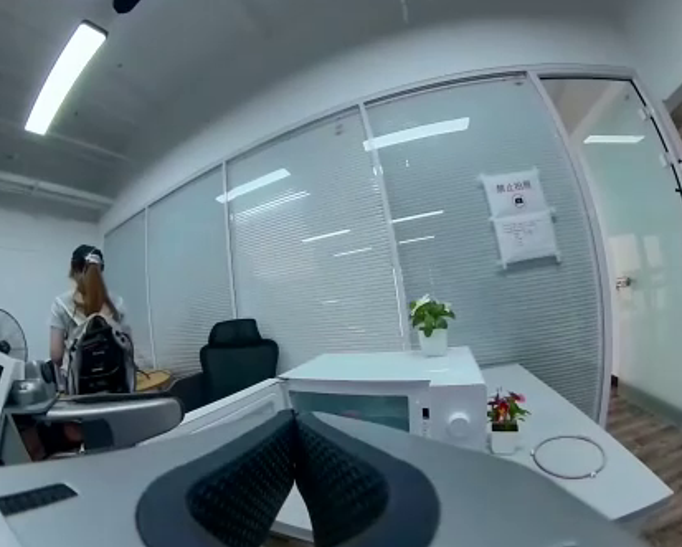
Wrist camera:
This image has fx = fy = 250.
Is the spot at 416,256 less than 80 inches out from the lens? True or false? True.
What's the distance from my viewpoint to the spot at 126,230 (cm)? Looks like 223.8 centimetres.
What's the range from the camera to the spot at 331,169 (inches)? Its depth is about 61.1 inches.
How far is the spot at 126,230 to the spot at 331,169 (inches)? 99.7 inches or so.
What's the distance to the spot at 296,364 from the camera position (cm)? 151.6 centimetres from the camera.
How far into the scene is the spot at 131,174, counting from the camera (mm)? 2293 millimetres or so.
